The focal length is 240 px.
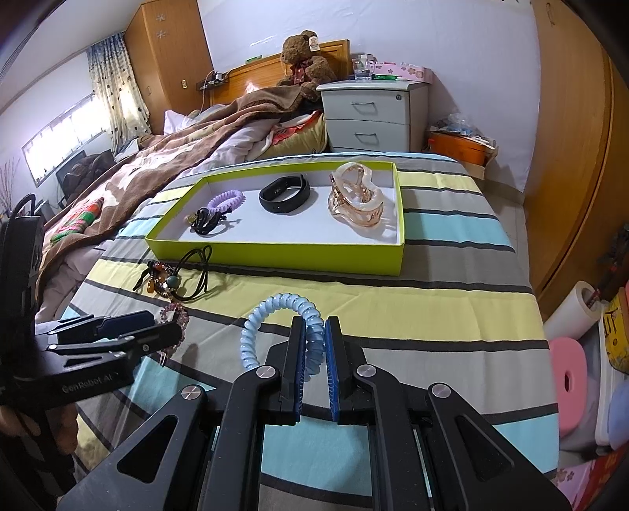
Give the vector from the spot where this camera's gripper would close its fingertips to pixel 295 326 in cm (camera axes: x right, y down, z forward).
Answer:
(-0.9, -0.8, -2.0)

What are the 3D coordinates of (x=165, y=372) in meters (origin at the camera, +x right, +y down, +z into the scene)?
(-0.118, 0.087, 0.153)

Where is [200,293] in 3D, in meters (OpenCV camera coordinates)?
(-0.105, 0.027, 0.208)

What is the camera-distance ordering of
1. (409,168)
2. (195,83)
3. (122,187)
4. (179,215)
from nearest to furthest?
1. (179,215)
2. (409,168)
3. (122,187)
4. (195,83)

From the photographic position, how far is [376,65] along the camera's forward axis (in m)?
0.881

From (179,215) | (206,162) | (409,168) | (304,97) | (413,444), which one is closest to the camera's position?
(413,444)

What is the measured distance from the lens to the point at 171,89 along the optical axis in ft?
4.700

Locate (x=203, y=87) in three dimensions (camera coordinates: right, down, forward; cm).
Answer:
(-98.0, -158.3, 158.2)

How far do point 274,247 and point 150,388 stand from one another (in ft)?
0.519

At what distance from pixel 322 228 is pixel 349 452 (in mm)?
196

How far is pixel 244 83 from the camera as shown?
148.1 cm

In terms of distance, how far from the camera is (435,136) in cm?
91.6

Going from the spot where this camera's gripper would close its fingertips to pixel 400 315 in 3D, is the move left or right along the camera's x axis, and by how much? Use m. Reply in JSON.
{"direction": "right", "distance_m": 0.061}

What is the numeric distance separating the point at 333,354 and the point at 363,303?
0.091 metres

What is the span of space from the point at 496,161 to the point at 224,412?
1487mm

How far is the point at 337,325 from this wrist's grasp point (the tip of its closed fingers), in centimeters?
2.3

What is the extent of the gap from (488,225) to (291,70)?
52.17 inches

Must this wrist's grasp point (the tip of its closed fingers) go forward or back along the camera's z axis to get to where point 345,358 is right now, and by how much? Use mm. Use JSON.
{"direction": "back", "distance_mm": 43}

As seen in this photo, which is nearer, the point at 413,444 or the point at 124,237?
the point at 413,444

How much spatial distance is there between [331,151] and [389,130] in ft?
1.022

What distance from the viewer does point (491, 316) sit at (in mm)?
141

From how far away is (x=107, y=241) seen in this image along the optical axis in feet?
1.552

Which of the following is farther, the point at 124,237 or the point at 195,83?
the point at 195,83

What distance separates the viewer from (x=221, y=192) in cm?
34.3

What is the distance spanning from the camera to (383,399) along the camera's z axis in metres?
0.064

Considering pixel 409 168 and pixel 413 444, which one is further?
pixel 409 168

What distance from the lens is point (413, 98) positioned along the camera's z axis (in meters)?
0.738
